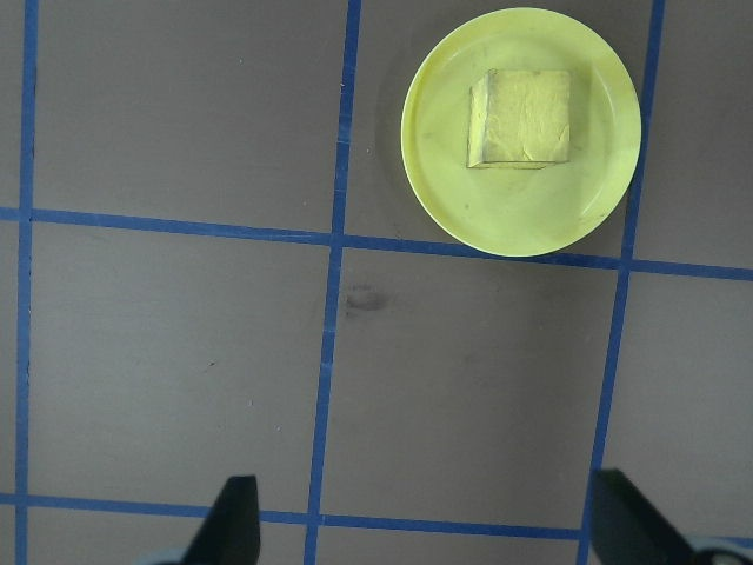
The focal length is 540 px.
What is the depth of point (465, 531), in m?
0.469
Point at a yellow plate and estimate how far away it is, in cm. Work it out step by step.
Position in the image: (513, 212)
Edge pixels: (401, 132), (639, 132)
Size in the image = 639 - 401 = 238 px
Physical size ≈ 18.2 cm
Distance from the camera = focal length · physical size / size in the image = 540 · 18.2 / 238 = 41.3 cm
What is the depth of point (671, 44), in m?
0.425
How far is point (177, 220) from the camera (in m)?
0.427
